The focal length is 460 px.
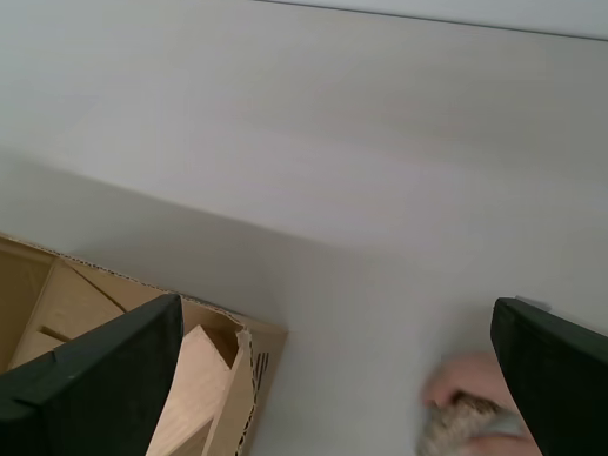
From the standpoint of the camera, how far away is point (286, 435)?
0.350 meters

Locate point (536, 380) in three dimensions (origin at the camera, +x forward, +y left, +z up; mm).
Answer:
(89, -46, -30)

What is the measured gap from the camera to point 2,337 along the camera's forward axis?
387mm

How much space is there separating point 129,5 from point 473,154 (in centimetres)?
39.3

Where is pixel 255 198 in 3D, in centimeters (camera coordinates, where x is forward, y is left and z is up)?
(40.6, 4.3, 2.6)

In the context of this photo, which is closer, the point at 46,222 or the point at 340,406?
the point at 340,406

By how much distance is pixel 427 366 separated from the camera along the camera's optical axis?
34.3cm

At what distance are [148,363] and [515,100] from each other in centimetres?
38.2

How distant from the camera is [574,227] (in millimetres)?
347

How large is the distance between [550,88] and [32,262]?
1.537ft

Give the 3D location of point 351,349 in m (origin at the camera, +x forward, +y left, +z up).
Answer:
(0.357, -0.037, -0.095)

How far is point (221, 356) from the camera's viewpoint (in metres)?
0.328

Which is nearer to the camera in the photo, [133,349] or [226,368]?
[133,349]

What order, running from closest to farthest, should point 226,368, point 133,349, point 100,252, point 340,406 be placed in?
1. point 133,349
2. point 226,368
3. point 340,406
4. point 100,252

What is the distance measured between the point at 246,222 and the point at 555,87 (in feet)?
0.923

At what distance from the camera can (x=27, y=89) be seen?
493mm

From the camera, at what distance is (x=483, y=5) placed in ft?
1.260

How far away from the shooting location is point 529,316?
0.306ft

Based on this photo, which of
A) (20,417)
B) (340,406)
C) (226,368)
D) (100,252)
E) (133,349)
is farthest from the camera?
(100,252)

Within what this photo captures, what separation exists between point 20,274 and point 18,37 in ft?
0.983

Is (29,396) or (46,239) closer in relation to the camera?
(29,396)

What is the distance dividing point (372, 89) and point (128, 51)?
0.859 feet

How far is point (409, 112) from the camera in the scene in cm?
39.7
